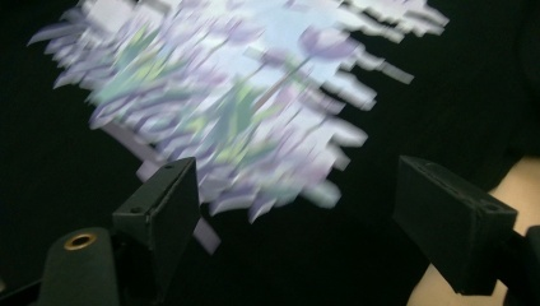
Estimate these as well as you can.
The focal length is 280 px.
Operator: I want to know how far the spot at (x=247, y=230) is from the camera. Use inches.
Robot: Close to 5.0 in.
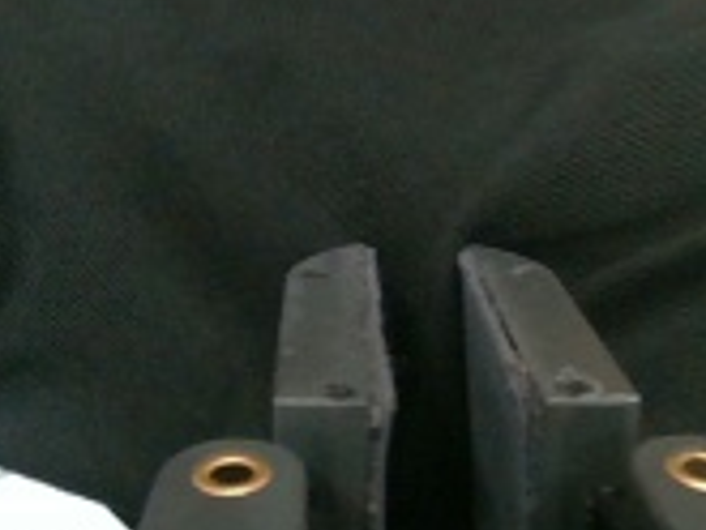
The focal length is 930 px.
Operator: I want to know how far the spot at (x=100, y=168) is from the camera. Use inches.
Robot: Close to 5.5 in.
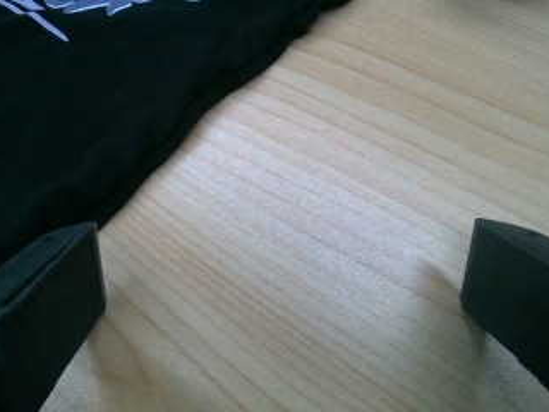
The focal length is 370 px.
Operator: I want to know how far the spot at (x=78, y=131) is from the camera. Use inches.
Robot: Close to 4.5 in.
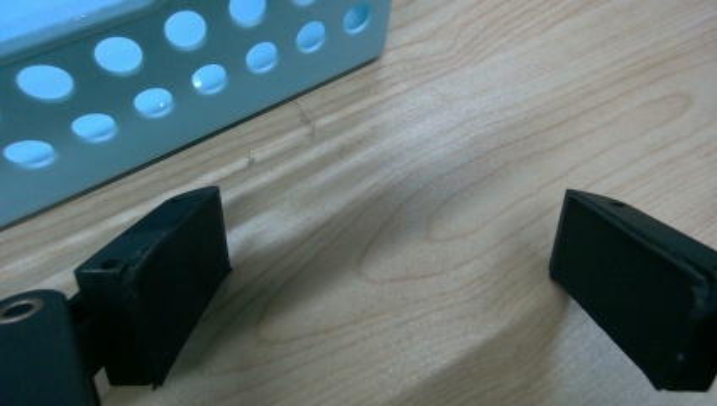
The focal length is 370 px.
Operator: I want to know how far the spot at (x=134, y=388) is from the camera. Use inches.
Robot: Close to 3.3 in.
